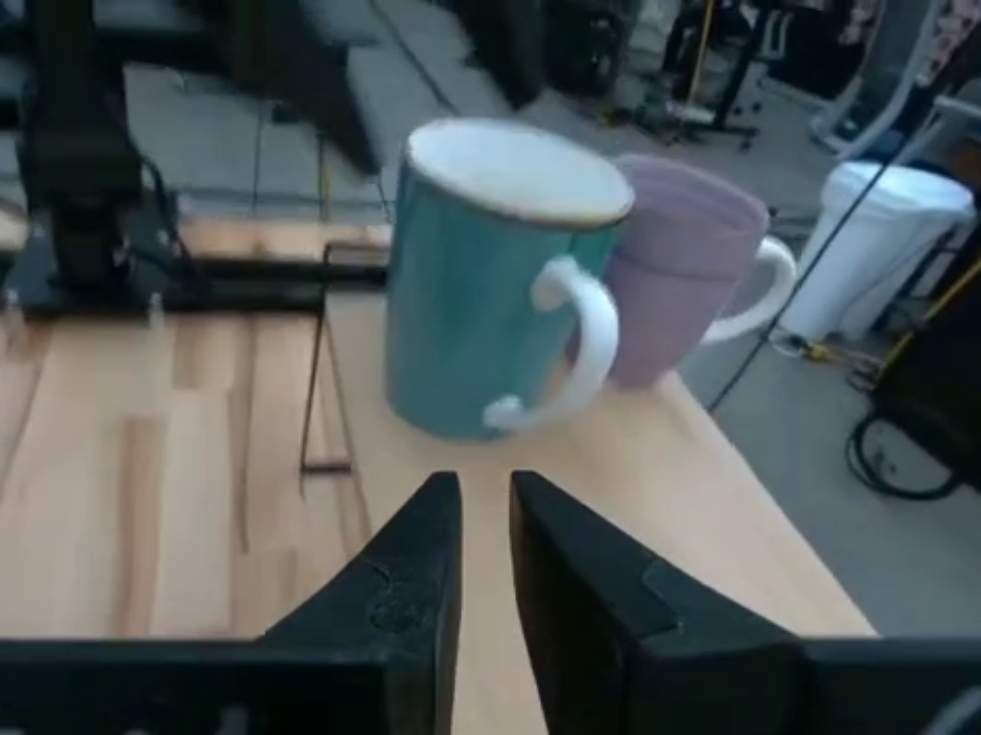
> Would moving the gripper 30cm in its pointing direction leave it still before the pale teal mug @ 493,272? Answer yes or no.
No
